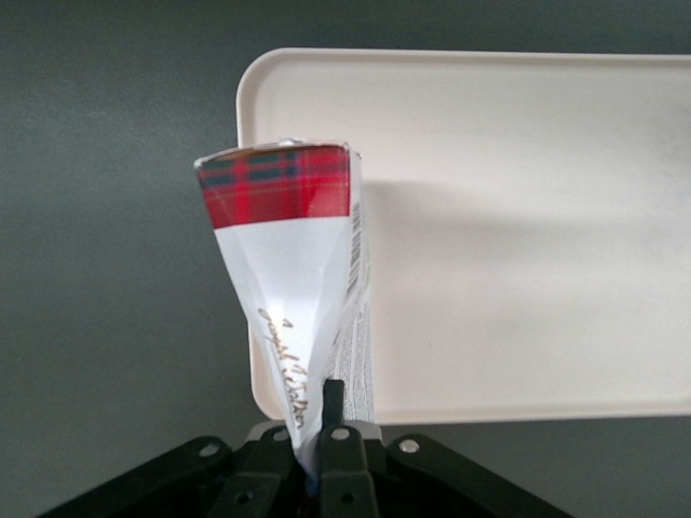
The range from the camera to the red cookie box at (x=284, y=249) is 4.5 in.
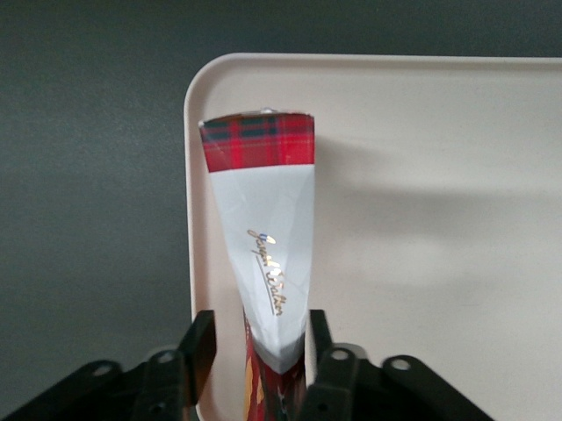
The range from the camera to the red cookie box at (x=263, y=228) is 5.3 in.
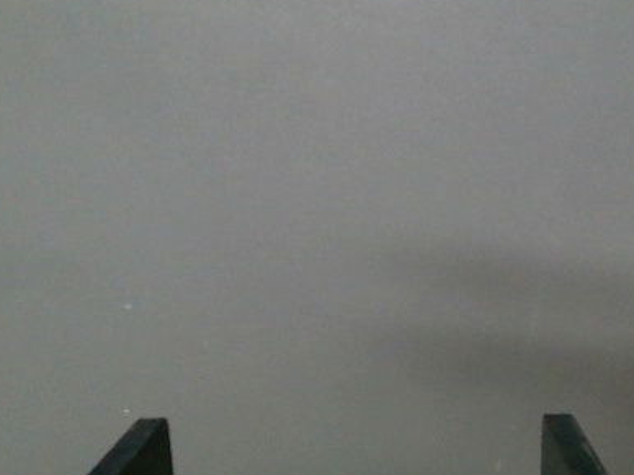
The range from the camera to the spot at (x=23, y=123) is 23.9 in.
